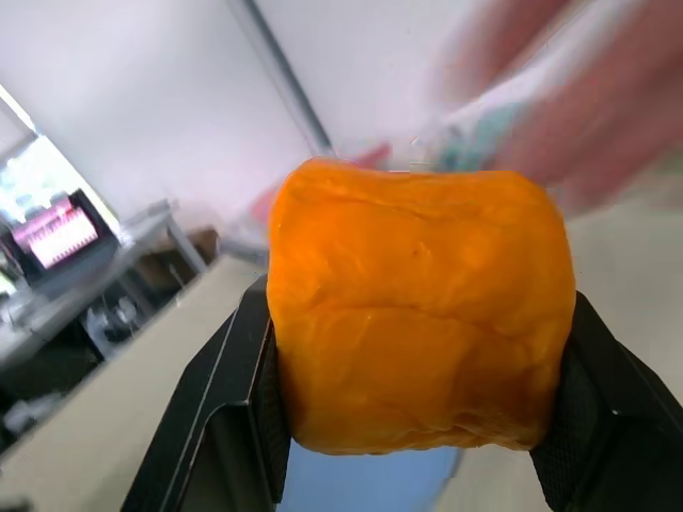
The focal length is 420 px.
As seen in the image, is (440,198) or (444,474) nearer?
(440,198)

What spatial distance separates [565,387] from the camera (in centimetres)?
6.4

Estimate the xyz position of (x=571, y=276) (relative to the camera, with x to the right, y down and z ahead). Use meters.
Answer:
(0.036, 0.003, 0.063)

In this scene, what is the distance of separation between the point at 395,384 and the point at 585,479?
0.03m

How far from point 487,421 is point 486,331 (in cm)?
1.6

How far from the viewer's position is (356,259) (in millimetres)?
62

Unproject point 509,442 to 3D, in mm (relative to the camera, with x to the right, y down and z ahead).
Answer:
(29, 31, 70)

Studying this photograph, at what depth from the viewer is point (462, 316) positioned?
62 millimetres

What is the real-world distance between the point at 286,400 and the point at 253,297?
0.060 ft

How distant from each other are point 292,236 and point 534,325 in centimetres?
3.9

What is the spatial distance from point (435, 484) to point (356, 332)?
270mm

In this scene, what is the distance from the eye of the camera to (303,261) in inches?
2.49

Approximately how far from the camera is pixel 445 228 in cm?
6.4

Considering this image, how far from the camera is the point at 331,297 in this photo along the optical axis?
2.45 inches

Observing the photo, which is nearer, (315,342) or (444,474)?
(315,342)

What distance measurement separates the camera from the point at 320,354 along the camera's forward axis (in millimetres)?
63

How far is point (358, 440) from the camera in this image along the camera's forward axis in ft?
0.22

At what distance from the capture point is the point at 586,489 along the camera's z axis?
0.201 ft

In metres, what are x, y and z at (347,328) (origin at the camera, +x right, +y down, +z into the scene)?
(0.002, 0.011, 0.062)

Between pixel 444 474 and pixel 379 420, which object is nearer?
pixel 379 420
